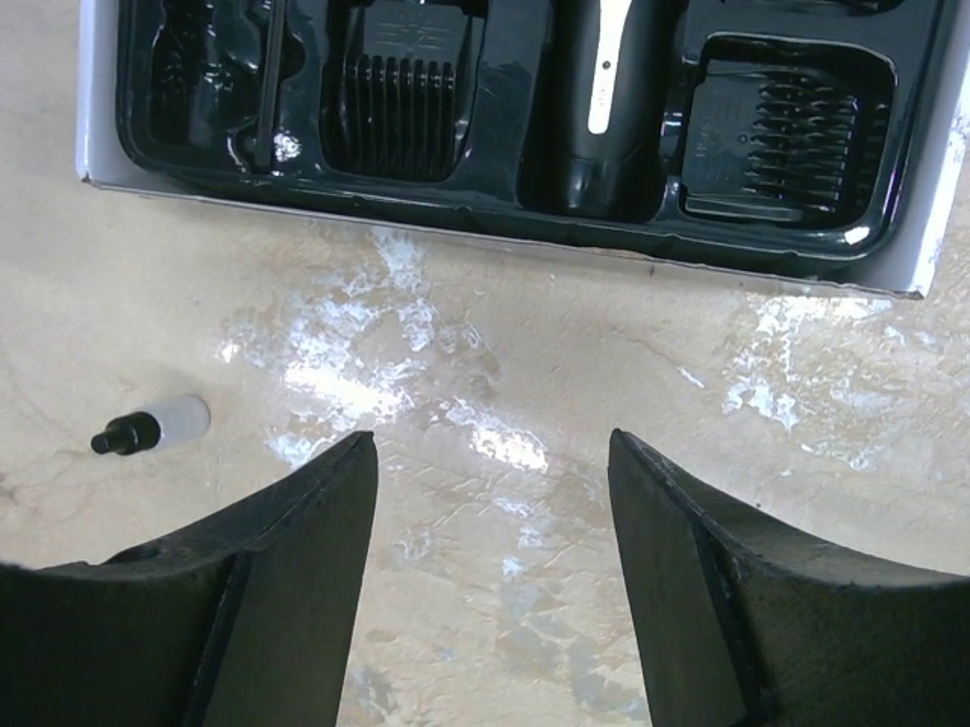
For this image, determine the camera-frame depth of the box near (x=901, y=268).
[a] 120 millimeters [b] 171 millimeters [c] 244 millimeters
b
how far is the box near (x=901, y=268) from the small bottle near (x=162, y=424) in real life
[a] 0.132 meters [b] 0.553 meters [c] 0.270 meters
c
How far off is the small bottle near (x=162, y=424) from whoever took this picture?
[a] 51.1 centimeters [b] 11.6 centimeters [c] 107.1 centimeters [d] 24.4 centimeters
d
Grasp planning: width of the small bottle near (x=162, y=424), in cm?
1.7 centimeters
